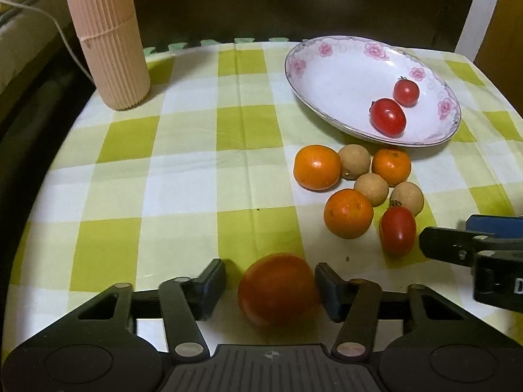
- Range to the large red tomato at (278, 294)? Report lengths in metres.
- 0.119 metres.
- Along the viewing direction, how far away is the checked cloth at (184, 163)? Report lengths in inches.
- 8.1 inches.
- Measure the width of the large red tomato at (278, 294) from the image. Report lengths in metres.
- 0.038 metres.
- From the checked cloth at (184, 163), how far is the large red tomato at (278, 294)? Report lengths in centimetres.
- 13.2 centimetres.
